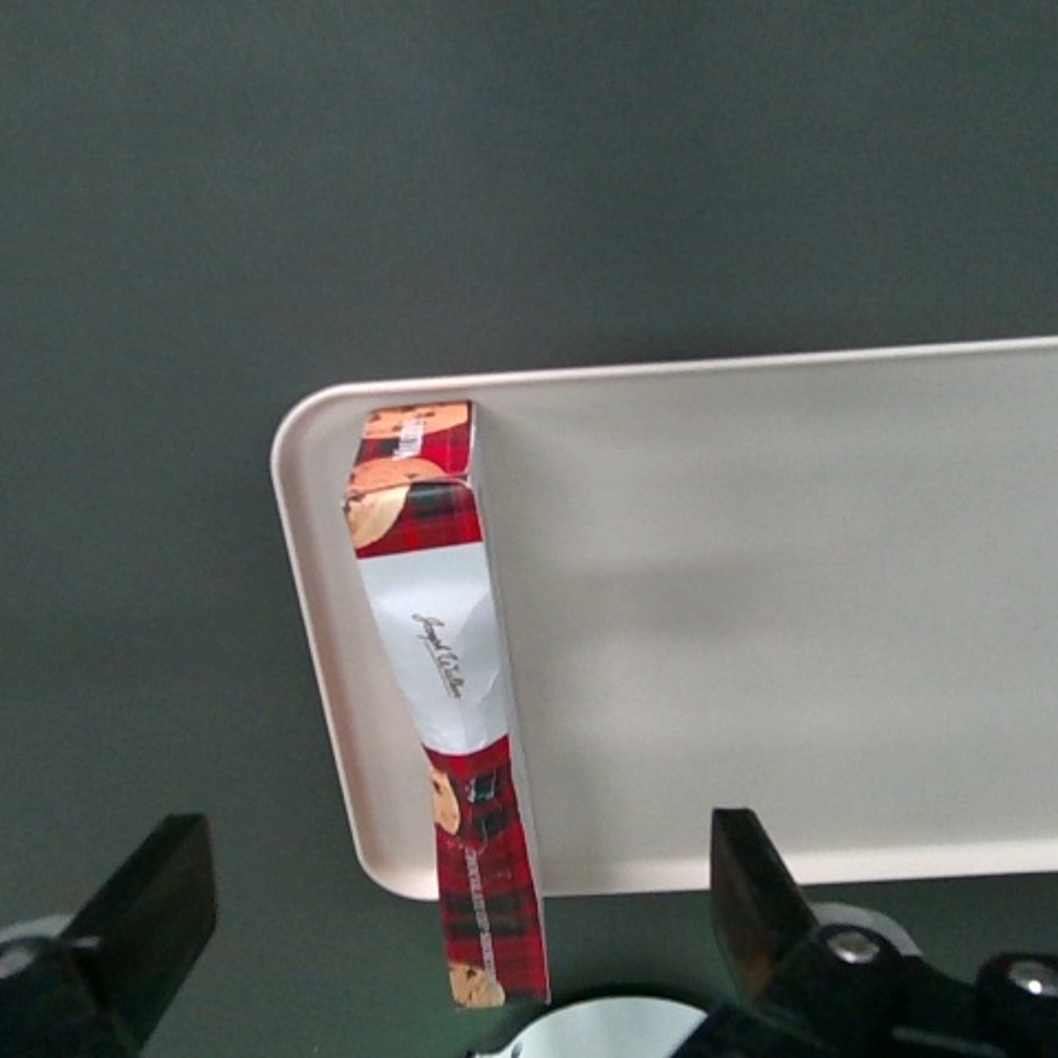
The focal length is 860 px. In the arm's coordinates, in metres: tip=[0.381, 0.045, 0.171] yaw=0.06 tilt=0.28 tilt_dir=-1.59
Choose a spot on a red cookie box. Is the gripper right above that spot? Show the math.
Red cookie box: pixel (446, 686)
Where the gripper would land: (483, 561)
Gap right in the image ≈ -0.013 m
Gap up in the image ≈ -0.042 m
Image right, in the arm's axes = (cos(yaw), sin(yaw)) = (cos(0.06), sin(0.06)) = (0.998, 0.060)
Image up, in the arm's axes = (-sin(yaw), cos(yaw)) = (-0.060, 0.998)
Move = gap right × image right + gap up × image up = -0.013 × (0.998, 0.060) + (-0.042) × (-0.060, 0.998) = (-0.010, -0.043) m
Goal = tip + move = (0.381, 0.045) + (-0.010, -0.043) = (0.371, 0.002) m
Length of the move = √((-0.010)² + (-0.043)²) = 0.044 m
Lined up (within 0.02 m)? 0.044 ≥ 0.02, so no
